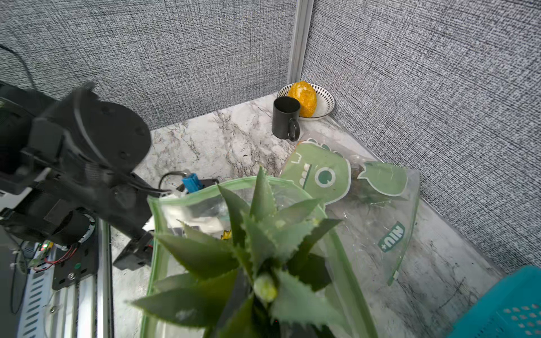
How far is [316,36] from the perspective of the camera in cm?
69.3

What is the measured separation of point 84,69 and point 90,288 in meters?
0.500

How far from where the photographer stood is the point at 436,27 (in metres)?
0.398

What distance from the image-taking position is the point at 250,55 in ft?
2.286

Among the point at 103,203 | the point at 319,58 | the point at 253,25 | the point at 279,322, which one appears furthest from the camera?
the point at 319,58

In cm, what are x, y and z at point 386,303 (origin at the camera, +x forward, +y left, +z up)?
(36.3, -23.5, -25.0)

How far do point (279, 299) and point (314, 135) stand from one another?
0.609 metres

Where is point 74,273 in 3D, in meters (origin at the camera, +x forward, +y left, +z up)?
(0.366, 0.368, -0.199)

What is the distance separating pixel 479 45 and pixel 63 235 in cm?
86.9

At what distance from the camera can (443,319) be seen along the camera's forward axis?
0.350 m

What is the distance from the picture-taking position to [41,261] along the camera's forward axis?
1.251 ft

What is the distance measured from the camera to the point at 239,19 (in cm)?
60.3

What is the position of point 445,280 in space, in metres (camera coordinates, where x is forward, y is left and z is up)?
(0.389, -0.373, -0.224)

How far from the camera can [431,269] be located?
400 mm

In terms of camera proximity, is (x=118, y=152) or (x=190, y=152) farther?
(x=190, y=152)

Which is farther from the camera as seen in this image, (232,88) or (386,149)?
(232,88)

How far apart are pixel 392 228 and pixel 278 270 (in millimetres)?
416

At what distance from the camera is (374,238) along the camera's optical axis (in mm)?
437

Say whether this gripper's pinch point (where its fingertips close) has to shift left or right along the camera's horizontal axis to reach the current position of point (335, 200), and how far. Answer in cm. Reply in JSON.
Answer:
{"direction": "right", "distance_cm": 15.7}

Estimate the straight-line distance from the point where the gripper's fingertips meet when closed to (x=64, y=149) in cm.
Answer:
18.1

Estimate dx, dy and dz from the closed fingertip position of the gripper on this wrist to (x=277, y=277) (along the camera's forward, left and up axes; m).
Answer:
(-0.017, -0.005, 0.007)

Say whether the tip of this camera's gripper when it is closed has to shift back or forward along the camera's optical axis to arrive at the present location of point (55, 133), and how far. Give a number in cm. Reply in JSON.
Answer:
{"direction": "forward", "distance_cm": 5.0}

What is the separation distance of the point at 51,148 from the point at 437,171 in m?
0.695

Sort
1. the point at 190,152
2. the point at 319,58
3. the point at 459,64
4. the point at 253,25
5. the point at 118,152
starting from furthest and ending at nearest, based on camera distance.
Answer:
the point at 319,58, the point at 253,25, the point at 190,152, the point at 459,64, the point at 118,152

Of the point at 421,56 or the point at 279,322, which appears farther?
the point at 421,56

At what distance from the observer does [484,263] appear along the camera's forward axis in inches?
16.08

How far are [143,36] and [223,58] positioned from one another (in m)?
0.237
